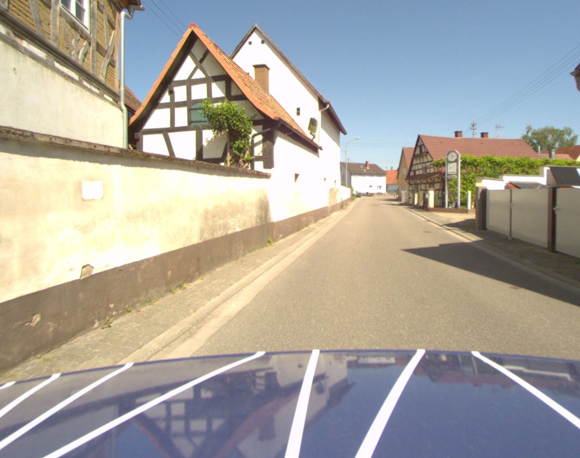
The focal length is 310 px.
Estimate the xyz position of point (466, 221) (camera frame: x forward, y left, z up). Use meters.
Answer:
(13.30, -7.94, 0.35)

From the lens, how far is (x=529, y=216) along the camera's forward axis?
8.05 meters

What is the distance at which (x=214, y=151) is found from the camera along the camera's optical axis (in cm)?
898

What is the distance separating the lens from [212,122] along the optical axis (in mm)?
8057

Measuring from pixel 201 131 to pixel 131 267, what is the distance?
19.8 ft

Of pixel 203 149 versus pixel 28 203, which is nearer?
pixel 28 203

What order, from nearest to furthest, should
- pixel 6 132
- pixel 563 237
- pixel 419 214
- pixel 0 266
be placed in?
pixel 0 266 → pixel 6 132 → pixel 563 237 → pixel 419 214

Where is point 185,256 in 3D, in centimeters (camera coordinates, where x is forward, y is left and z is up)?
(507, 159, -40)

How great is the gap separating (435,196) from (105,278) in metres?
27.7

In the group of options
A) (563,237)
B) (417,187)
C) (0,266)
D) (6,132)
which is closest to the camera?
(0,266)

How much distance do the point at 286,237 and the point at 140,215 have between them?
233 inches

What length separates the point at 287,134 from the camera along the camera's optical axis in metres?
9.81

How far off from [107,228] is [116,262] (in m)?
0.43

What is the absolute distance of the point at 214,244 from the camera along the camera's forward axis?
19.3 ft

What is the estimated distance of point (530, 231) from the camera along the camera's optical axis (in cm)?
806

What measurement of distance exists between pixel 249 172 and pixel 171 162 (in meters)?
2.52

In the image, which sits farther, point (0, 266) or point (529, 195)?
point (529, 195)

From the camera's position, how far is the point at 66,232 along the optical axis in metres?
3.18

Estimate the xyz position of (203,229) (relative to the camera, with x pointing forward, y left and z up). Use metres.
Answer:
(5.51, 1.45, 0.01)

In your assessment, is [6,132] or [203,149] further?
[203,149]

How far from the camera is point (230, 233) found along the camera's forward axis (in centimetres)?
646

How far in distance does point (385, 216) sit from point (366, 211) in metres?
3.07

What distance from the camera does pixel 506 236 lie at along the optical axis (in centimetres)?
914
